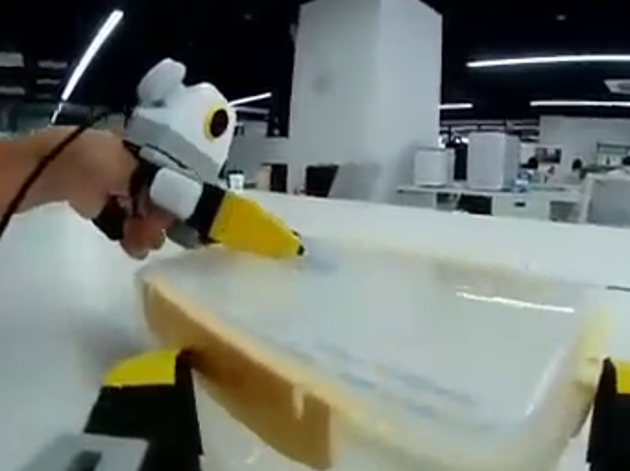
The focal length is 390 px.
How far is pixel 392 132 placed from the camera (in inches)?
123.68

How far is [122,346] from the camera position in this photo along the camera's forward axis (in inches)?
10.22

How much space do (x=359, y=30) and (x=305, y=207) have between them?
256.0 centimetres

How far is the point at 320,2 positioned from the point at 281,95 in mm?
1042

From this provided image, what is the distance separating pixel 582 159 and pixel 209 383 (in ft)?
18.245

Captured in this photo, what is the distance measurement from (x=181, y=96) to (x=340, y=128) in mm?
3134

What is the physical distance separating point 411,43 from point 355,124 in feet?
3.225

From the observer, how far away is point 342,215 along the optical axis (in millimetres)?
1033

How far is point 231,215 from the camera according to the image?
0.665 feet

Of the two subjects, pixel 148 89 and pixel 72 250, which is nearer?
pixel 148 89

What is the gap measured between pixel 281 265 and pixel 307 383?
10.2cm

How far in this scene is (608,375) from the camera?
0.081m

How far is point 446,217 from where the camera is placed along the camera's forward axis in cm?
102.4

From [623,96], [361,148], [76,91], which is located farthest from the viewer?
[76,91]

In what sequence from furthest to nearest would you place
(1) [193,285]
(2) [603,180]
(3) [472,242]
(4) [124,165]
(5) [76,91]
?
(5) [76,91], (2) [603,180], (3) [472,242], (4) [124,165], (1) [193,285]

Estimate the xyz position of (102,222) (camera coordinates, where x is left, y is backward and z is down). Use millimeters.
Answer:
(162, -264, -5)

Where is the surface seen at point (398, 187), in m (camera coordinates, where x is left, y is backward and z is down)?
(-0.654, -3.008, -0.378)

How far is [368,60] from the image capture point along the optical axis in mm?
2999

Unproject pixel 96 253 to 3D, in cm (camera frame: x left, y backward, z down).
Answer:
(32.8, -51.7, 3.6)

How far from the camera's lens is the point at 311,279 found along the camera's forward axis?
168 mm

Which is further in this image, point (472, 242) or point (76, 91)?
point (76, 91)

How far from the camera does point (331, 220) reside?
93.8 centimetres
